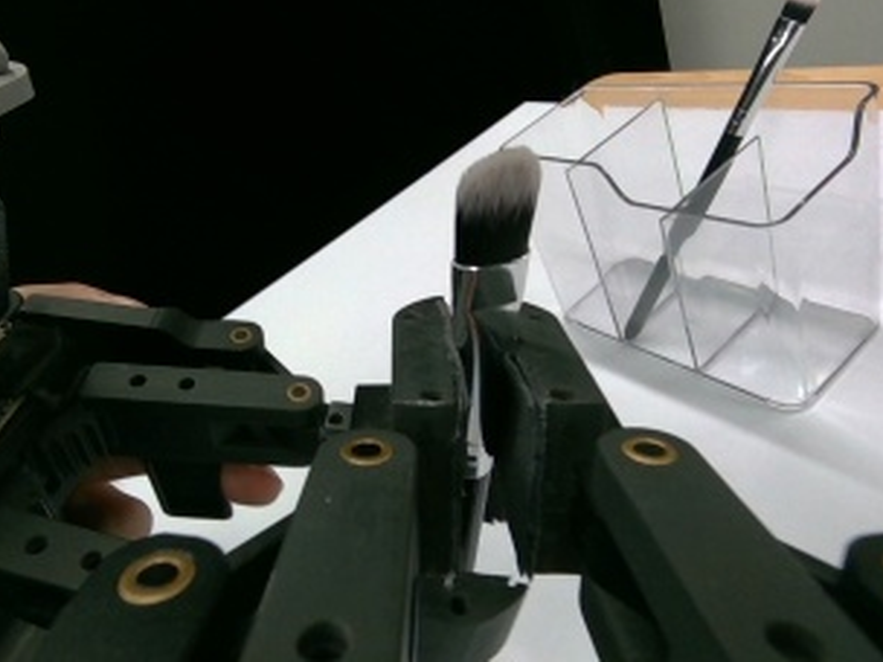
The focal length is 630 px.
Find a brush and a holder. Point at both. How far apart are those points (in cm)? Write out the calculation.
Brush: at (803, 1), depth ≈ 20.5 cm
Holder: at (762, 320), depth ≈ 21.5 cm
Offset across the image ≈ 10.5 cm
Depth offset = 21.5 - 20.5 = 1.0 cm
Total distance = sqrt(offset across the image^2 + depth offset^2) = sqrt(10.5^2 + 1.0^2) = 10.5 cm
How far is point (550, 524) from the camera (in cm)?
8.2
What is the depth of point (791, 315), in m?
0.210
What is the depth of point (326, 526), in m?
0.059
